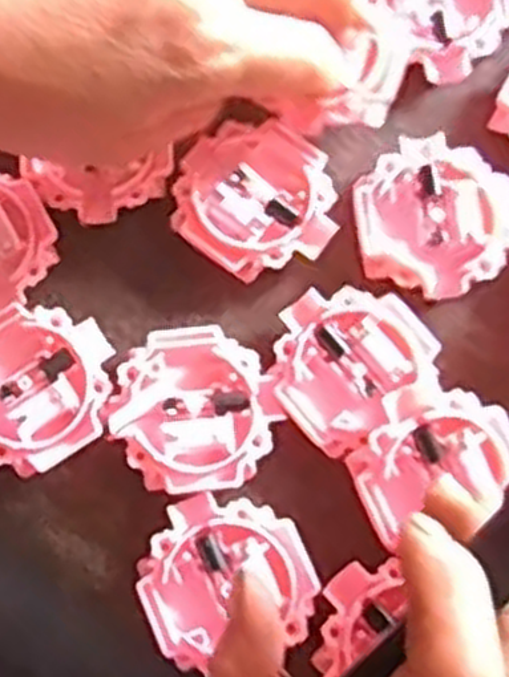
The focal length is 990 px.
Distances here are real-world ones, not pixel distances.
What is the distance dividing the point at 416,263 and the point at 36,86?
143 millimetres

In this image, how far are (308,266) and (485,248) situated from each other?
0.06 metres

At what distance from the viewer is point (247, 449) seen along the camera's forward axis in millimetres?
323

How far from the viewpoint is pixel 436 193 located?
34.8cm

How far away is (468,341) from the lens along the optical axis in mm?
352

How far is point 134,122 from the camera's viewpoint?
0.28 meters

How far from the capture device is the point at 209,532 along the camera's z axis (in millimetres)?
314

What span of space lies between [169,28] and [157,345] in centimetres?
10.5

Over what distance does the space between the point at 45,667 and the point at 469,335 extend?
189 millimetres

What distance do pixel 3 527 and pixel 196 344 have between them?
8.9 centimetres

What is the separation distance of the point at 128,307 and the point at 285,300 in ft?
0.18

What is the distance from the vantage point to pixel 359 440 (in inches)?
12.88

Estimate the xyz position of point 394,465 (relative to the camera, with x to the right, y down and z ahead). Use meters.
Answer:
(0.043, 0.040, 0.322)

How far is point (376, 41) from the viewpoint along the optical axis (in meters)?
0.34

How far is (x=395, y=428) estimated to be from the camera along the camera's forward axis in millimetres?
322

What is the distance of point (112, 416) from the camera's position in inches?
12.62

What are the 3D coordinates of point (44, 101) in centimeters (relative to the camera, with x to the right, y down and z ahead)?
(-5.8, -6.6, 27.0)

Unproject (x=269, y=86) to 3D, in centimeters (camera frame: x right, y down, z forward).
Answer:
(0.4, -7.4, 29.4)
